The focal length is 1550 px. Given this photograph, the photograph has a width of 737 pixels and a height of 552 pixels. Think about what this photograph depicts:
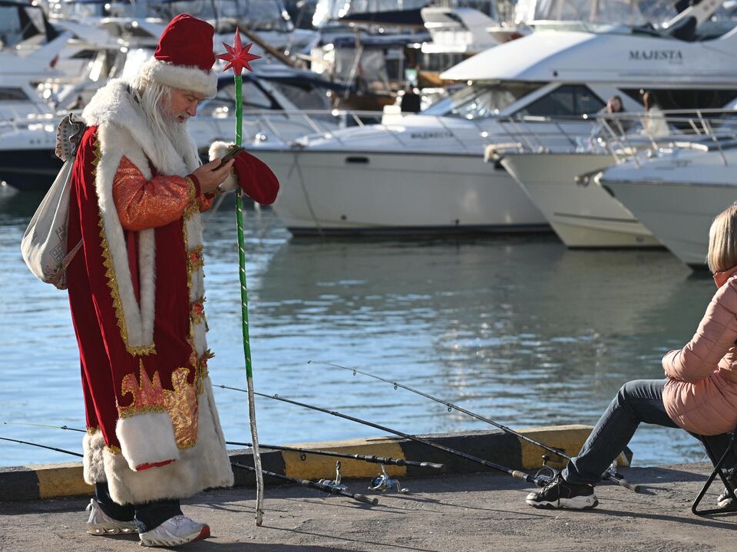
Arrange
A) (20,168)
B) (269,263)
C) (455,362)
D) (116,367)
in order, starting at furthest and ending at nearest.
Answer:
(20,168) > (269,263) > (455,362) > (116,367)

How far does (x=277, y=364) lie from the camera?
40.8 ft

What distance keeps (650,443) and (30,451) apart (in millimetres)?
3825

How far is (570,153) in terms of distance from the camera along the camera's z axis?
18.9 meters

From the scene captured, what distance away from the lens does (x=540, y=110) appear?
20882 millimetres

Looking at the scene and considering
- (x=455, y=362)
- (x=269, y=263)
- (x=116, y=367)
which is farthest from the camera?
(x=269, y=263)

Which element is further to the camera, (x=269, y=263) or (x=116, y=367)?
(x=269, y=263)

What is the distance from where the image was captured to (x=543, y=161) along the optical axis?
62.2ft

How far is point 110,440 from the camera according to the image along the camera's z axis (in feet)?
16.1

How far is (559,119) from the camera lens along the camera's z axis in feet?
67.8

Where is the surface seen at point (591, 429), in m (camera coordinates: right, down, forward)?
(0.96, 0.66, 6.66)

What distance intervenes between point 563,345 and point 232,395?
346 cm

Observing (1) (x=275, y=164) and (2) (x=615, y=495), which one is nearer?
(2) (x=615, y=495)

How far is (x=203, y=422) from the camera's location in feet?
16.5

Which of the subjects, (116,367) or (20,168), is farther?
(20,168)

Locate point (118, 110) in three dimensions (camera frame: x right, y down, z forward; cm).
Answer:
(-79, -53, 490)

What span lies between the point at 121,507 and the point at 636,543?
1.69 meters

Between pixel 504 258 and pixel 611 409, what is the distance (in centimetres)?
1403

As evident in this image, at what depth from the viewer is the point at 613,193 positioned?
17.0m

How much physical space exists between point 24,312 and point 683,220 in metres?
7.13

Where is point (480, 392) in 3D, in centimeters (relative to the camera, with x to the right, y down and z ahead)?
(81, 84, 1122)

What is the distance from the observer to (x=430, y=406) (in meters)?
10.7

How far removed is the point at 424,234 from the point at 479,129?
5.75 feet
